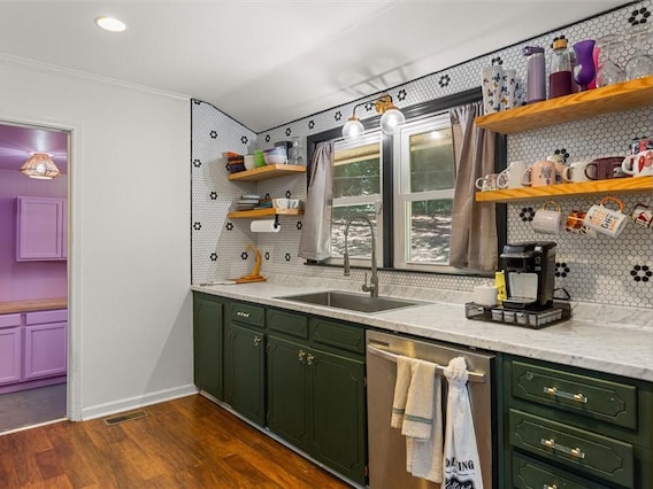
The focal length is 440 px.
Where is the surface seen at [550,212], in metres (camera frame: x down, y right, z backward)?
(-0.14, 0.98, -1.95)

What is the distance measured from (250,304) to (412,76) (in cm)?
175

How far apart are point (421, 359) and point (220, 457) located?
1419 mm

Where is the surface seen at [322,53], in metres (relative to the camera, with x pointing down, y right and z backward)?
(-1.16, -0.03, -2.65)

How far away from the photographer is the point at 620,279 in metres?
1.87

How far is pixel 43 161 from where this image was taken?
3.56 metres

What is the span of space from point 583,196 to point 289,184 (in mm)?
2236

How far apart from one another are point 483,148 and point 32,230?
414 cm

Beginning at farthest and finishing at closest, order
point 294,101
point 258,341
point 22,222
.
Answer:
point 22,222, point 294,101, point 258,341

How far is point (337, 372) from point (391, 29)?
1.80 m

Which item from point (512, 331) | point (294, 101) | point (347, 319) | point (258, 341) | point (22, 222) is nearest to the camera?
point (512, 331)

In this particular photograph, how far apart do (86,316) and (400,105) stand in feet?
8.40

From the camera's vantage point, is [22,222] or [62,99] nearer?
[62,99]

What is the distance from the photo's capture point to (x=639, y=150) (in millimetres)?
1668

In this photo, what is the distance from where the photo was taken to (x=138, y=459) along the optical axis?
246 cm

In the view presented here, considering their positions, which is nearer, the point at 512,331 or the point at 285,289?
the point at 512,331

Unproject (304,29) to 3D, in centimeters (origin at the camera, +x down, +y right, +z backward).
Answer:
(-119, -13, -243)

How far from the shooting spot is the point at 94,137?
10.0 feet

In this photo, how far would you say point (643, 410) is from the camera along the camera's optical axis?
4.15 feet

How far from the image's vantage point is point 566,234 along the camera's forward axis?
2028 millimetres

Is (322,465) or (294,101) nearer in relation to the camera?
(322,465)

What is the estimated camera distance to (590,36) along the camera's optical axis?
6.42ft

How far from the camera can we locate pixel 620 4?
1.85 m
